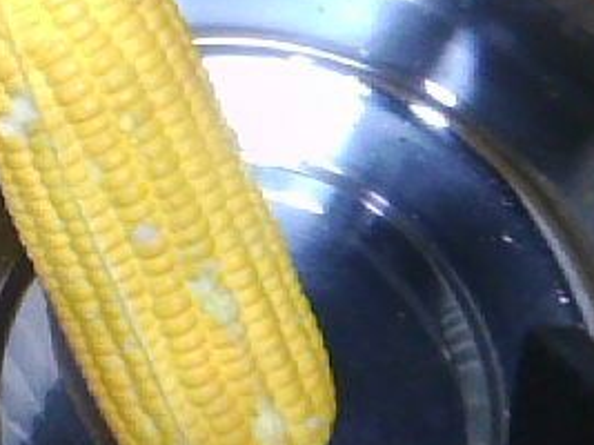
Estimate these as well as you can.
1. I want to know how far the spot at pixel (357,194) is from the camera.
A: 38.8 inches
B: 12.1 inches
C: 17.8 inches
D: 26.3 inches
B
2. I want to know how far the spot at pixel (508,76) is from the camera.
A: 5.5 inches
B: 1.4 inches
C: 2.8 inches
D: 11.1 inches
D
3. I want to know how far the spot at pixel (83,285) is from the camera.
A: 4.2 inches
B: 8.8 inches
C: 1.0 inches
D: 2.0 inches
B
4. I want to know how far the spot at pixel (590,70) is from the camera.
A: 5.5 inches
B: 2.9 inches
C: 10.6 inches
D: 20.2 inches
C
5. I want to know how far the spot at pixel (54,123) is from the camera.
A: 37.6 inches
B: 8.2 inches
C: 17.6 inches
B
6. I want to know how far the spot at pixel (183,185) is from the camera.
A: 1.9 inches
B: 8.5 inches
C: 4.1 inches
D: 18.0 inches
B
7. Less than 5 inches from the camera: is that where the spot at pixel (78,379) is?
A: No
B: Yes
A
